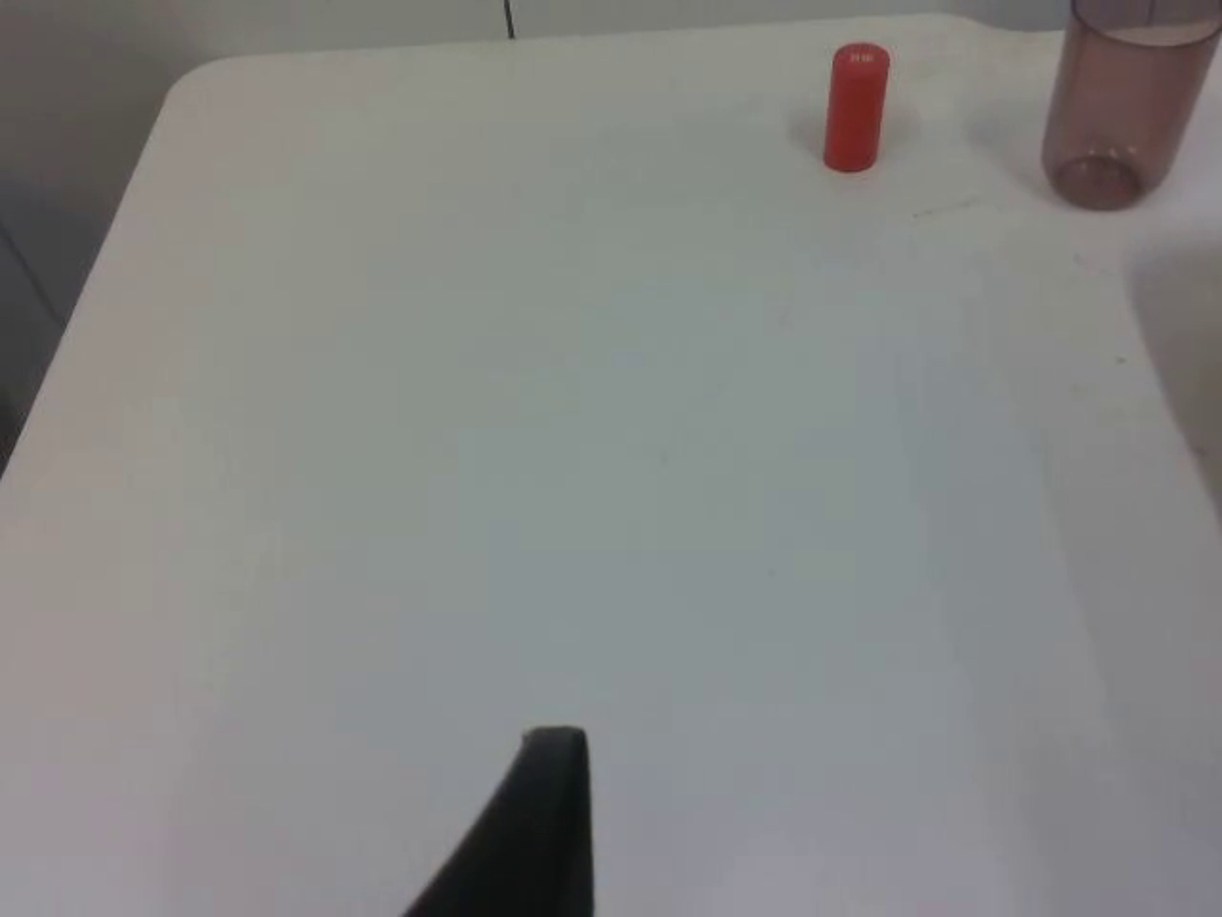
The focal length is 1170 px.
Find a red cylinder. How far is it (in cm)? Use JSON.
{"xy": [856, 107], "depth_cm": 61.1}
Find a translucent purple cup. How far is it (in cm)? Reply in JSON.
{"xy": [1125, 96], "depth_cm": 54.8}
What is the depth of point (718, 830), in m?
0.402
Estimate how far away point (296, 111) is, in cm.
71.4
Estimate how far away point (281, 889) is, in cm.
39.7
